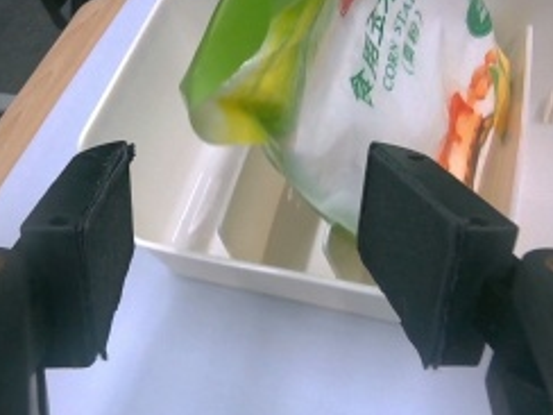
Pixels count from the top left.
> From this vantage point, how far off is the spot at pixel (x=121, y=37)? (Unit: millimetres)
approximately 407 millimetres
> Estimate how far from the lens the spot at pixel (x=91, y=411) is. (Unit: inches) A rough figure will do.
approximately 9 inches
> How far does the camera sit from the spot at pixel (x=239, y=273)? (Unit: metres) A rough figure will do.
approximately 0.22 metres
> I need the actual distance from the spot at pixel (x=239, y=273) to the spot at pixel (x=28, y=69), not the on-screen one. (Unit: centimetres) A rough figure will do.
approximately 160 centimetres
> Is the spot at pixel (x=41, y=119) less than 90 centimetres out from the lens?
yes
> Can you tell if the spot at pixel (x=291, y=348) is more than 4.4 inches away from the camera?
yes
